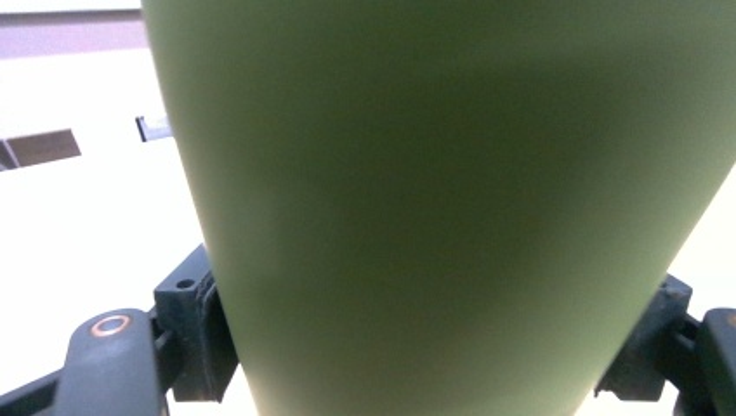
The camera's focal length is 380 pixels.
(1) does the surface at (x=176, y=162) sit closer to the lens than the surface at (x=453, y=295) does
Solution: No
(2) Work out which of the surface at (x=236, y=311) and the surface at (x=26, y=352) is closer to the camera. Tell me briefly.
Solution: the surface at (x=236, y=311)
(3) From the camera, how far is the surface at (x=662, y=238)? Round it. Tell me briefly.
Solution: Roughly 2in from the viewpoint.
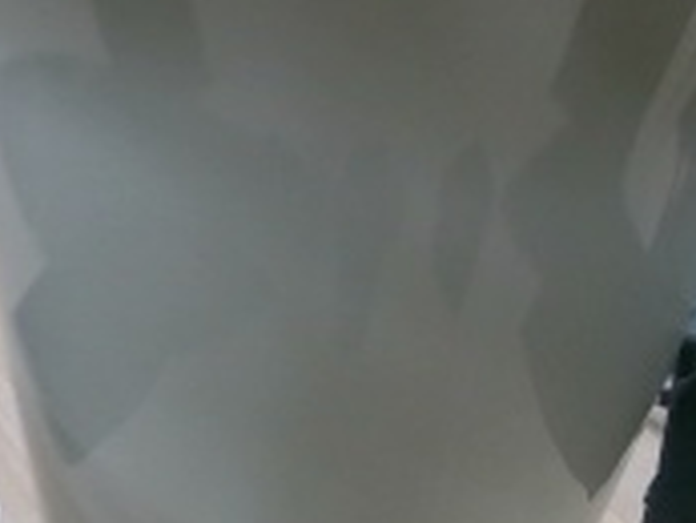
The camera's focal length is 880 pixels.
(4) does the surface at (x=2, y=331) sit closer to the lens than the surface at (x=187, y=352) does
Solution: No
(5) Work out which of the surface at (x=464, y=231) and the surface at (x=557, y=496) is closer to the camera. Tell me briefly.
Solution: the surface at (x=464, y=231)
(6) From the camera, how far is the surface at (x=452, y=335)? Round it. Tell me briefly.
Solution: Roughly 3in from the viewpoint.
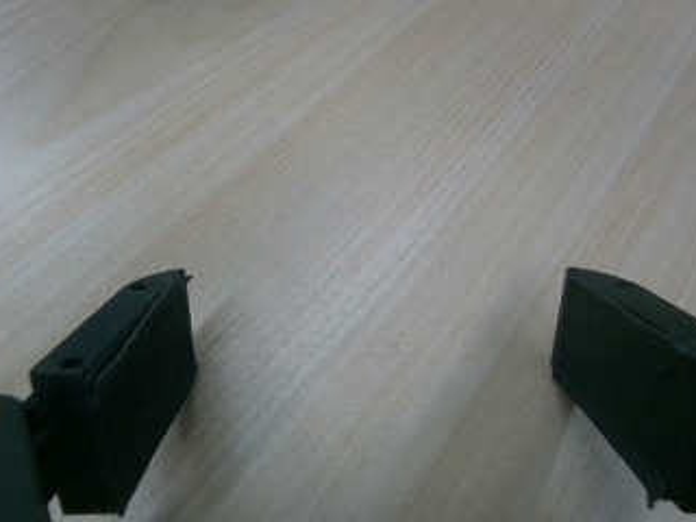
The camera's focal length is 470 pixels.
(7) does the surface at (x=396, y=144) sit closer to the lens than the surface at (x=148, y=272) does
Solution: No
(8) From the camera, how far is the surface at (x=403, y=325)? Round it. Tell me briefly.
Solution: Roughly 4in from the viewpoint.
